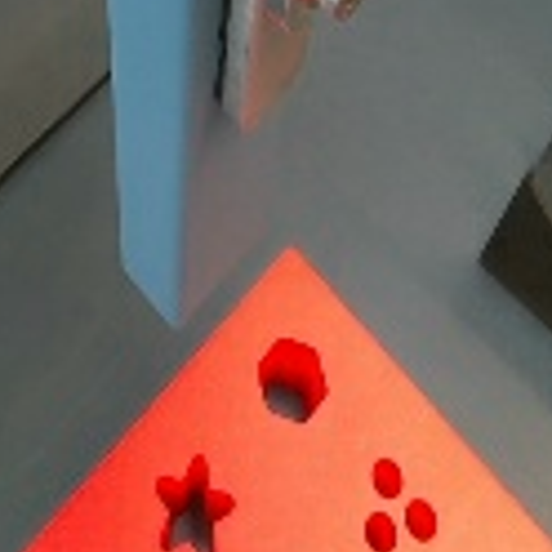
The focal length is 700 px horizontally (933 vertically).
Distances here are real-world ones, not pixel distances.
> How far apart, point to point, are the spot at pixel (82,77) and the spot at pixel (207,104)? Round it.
about 14 in
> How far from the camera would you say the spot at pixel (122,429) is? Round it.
about 16 in
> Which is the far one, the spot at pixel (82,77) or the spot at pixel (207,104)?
the spot at pixel (82,77)
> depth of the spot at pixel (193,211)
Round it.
about 7 in
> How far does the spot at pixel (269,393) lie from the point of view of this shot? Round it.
about 16 in
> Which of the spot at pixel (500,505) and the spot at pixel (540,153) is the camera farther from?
the spot at pixel (540,153)
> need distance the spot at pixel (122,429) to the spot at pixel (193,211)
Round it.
about 10 in
